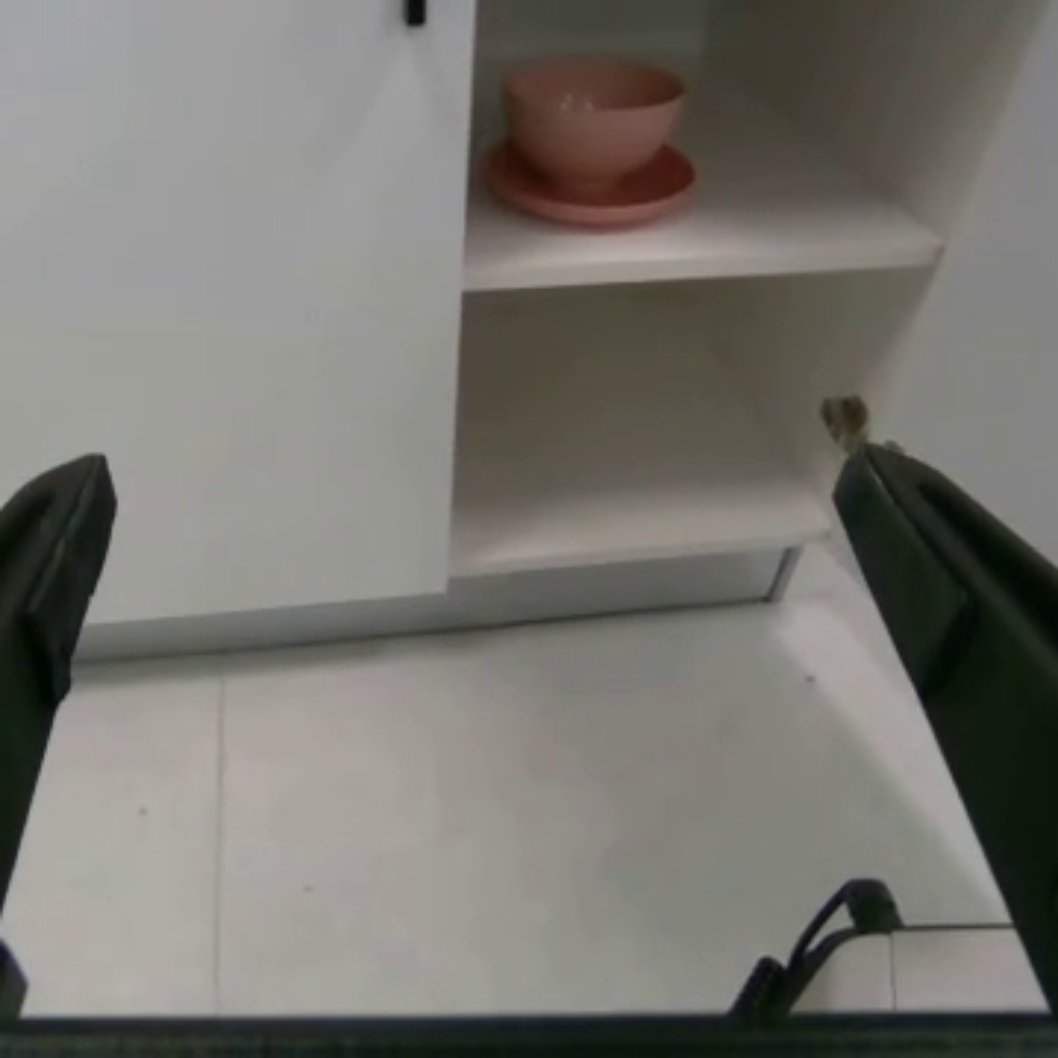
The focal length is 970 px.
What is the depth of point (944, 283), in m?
0.74
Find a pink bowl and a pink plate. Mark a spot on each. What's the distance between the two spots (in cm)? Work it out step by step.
Pink bowl: at (565, 121), depth: about 72.9 cm
Pink plate: at (648, 192), depth: about 75.6 cm
Offset in the image plane: about 8.1 cm
Depth offset = 75.6 - 72.9 = 2.7 cm
Distance = sqrt(offset in the image plane^2 + depth offset^2) = sqrt(8.1^2 + 2.7^2) = 8.5 cm
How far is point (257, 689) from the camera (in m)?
0.92
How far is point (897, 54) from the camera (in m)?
0.76
